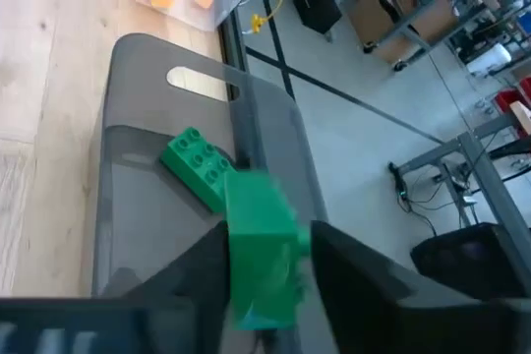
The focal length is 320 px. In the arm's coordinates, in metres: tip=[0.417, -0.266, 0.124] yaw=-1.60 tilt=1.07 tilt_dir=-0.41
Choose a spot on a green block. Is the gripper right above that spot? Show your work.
Green block: at (262, 257)
Going straight down, the gripper lands at: (268, 233)
Offset right in the picture: about -0.012 m
Offset up in the picture: about -0.013 m
Picture right, in the arm's axes = (cos(yaw), sin(yaw)) = (cos(-1.60), sin(-1.60)) = (-0.029, -1.000)
Picture up, in the arm's axes = (-sin(yaw), cos(yaw)) = (1.000, -0.029)
Move = offset right * picture right + offset up * picture up = -0.012 * (-0.029, -1.000) + (-0.013) * (1.000, -0.029) = (-0.013, 0.012) m
New position = tip + move = (0.417, -0.266) + (-0.013, 0.012) = (0.404, -0.254) m
Distance to move = sqrt((-0.013)^2 + 0.012^2) = 0.018 m
Lined up (within 0.02 m)? 0.018 < 0.02, so yes
